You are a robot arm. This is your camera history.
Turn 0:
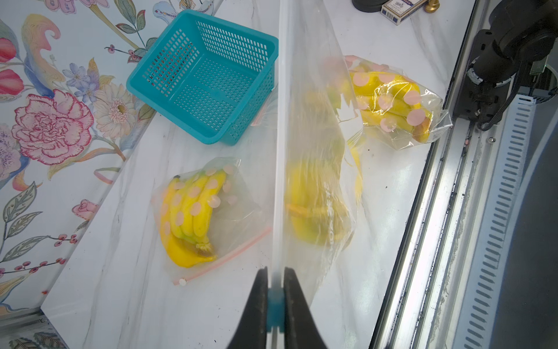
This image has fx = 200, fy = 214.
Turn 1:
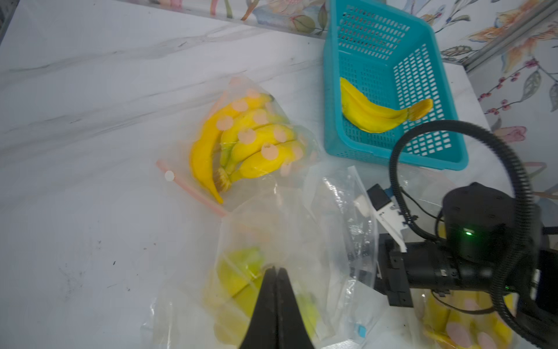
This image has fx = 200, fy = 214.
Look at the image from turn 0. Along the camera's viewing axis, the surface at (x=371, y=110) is 13.9 inches out.
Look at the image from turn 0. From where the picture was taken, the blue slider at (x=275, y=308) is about 3.1 inches away.
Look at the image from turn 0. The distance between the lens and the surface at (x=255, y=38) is 17.5 inches.
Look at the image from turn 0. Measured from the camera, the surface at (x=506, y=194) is 13.0 inches away.
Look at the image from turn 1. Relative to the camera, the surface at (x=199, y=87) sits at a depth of 14.6 inches.
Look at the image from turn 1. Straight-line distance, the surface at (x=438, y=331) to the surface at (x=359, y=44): 21.7 inches.
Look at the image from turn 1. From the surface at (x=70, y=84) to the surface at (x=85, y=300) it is 12.1 inches.
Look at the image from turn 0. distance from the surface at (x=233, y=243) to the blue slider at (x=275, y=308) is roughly 14.4 inches
